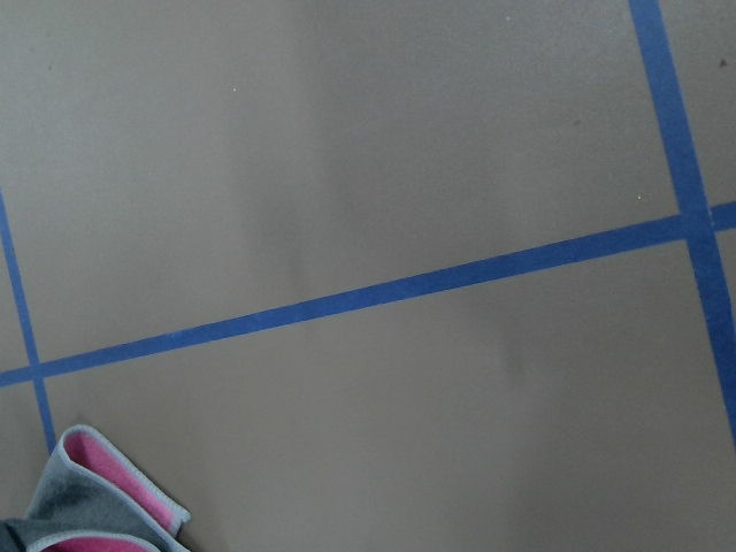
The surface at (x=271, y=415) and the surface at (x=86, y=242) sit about 16 centimeters from each other.
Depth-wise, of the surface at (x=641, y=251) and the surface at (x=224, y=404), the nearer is the surface at (x=641, y=251).
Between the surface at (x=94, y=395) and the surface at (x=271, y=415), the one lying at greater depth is the surface at (x=94, y=395).
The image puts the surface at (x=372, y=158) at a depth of 26 centimeters.
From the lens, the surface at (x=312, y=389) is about 28 centimeters away.
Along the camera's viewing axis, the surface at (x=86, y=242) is 33 centimeters out.
